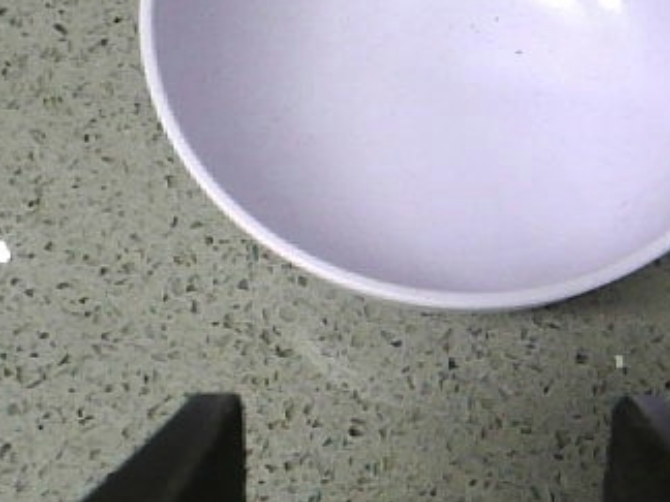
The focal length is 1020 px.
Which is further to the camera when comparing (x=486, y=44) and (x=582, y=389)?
(x=486, y=44)

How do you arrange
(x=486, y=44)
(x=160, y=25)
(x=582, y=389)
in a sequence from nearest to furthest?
(x=160, y=25) < (x=582, y=389) < (x=486, y=44)

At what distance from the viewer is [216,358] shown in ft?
0.812

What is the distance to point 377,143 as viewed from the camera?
0.250m

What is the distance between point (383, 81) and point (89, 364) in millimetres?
98

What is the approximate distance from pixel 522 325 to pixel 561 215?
0.028m

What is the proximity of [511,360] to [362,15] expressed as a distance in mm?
95

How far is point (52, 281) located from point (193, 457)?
0.168m

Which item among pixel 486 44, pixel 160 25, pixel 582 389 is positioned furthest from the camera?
pixel 486 44

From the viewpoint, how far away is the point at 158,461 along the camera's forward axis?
100 mm

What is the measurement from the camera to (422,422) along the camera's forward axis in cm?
23.8

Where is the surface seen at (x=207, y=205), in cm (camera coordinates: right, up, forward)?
(-3.2, 1.1, 26.0)

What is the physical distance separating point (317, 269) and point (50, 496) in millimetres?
93

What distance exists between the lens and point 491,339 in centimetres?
24.2

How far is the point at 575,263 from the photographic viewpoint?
20.8cm

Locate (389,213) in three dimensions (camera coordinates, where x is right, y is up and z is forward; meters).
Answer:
(0.013, 0.009, 0.241)

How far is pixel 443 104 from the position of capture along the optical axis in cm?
25.4

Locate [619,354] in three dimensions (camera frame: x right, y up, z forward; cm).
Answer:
(6.7, -2.5, 23.9)

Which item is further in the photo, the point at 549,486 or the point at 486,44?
the point at 486,44

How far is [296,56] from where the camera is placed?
9.89 inches

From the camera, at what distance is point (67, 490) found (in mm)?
241

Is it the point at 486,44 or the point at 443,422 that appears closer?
the point at 443,422

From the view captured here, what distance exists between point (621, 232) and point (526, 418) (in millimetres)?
51
